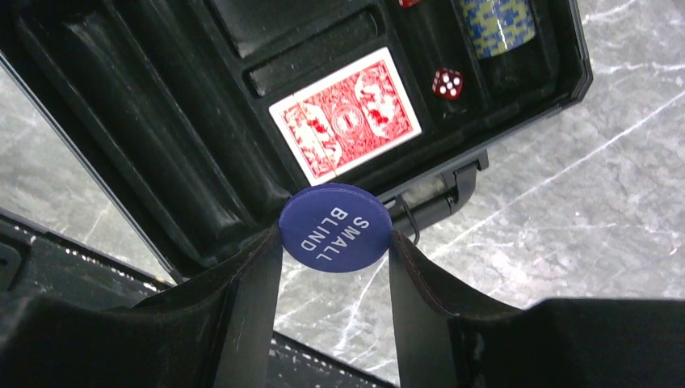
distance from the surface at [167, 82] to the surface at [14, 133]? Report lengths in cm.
The vector from the surface at [167, 82] to the surface at [14, 133] has a length of 12.8 centimeters.
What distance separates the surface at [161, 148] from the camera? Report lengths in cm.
The distance between the camera and the surface at [161, 148] comes out to 24.9 centimeters.
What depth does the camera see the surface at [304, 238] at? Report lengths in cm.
The surface at [304, 238] lies at roughly 14.4 centimeters from the camera.
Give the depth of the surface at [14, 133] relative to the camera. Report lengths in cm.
The range from the camera to the surface at [14, 133] is 24.9 centimeters.
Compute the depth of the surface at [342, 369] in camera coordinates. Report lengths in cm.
Measured from the camera, the surface at [342, 369] is 35.7 centimeters away.
